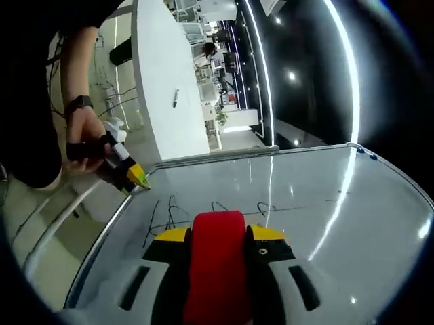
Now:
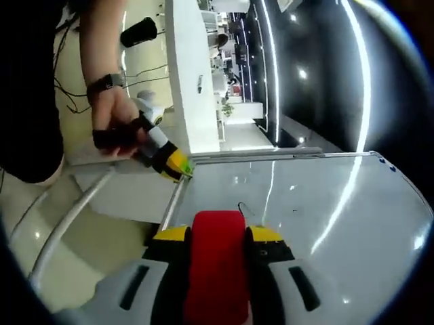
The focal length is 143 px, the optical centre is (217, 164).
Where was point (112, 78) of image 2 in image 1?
moved
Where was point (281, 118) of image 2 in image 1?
[276, 123]
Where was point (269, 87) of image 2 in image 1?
[262, 93]
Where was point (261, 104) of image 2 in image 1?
[256, 110]
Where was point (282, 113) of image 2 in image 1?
[276, 117]
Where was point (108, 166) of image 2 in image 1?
[97, 176]
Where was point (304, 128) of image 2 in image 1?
[298, 131]
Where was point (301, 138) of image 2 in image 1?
[296, 141]
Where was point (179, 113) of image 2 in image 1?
[148, 128]
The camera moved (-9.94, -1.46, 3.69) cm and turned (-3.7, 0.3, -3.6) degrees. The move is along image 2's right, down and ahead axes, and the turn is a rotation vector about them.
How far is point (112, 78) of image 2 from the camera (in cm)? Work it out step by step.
Match in image 1: it moved, so can't triangulate
Estimated depth ≈ 13.9 cm
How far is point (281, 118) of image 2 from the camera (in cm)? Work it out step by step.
Match in image 1: (276, 123)
Lens distortion: too large to triangulate
Estimated depth ≈ 390.2 cm
